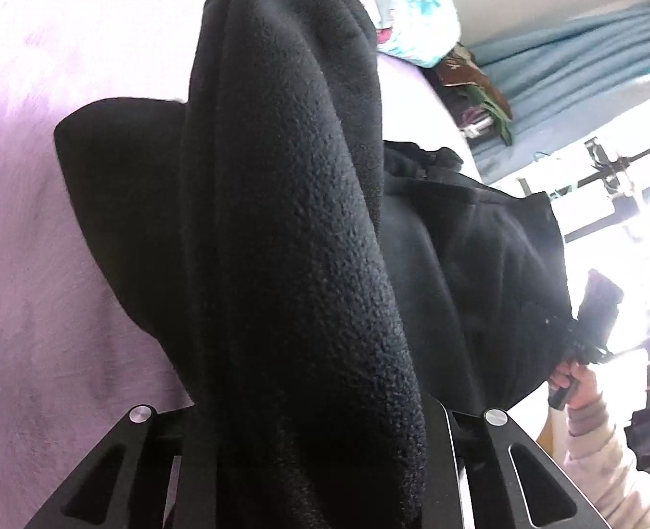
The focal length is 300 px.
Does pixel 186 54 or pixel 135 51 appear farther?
pixel 186 54

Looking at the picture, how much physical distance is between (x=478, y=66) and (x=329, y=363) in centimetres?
153.2

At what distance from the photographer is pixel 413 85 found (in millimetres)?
663

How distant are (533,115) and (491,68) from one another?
335 millimetres

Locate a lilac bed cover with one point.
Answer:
[10, 244]

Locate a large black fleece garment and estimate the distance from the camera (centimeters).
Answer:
[294,254], 5.9 centimeters

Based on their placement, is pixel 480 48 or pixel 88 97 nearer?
pixel 88 97

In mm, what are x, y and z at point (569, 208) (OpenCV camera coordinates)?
(1064, -248, 961)

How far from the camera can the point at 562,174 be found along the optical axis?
86.6cm

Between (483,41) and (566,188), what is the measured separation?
80.6 centimetres

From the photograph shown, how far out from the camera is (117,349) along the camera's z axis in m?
0.10

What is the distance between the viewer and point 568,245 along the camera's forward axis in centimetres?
99.4

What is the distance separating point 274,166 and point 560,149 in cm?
125.4

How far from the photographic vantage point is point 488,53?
95.9 cm

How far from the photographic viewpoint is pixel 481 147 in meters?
1.03

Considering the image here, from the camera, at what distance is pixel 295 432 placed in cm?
6.0

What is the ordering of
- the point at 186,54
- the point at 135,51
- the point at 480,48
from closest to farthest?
the point at 135,51, the point at 186,54, the point at 480,48

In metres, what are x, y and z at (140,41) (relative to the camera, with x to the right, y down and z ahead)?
(-0.150, -0.185, 0.158)

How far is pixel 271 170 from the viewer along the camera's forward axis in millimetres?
61
